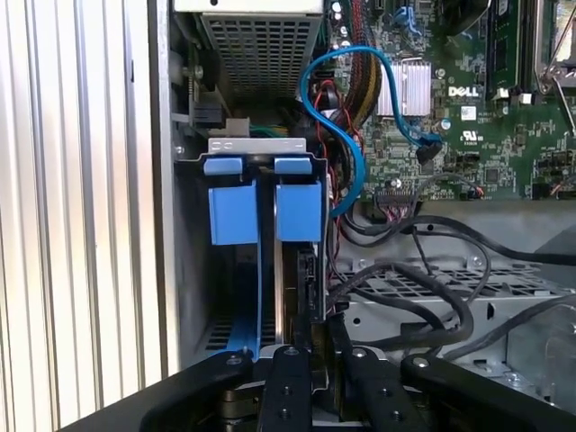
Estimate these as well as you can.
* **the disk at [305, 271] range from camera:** 17.1 cm
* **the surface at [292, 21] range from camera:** 15.4 cm
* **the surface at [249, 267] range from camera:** 30.9 cm
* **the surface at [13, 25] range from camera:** 29.3 cm
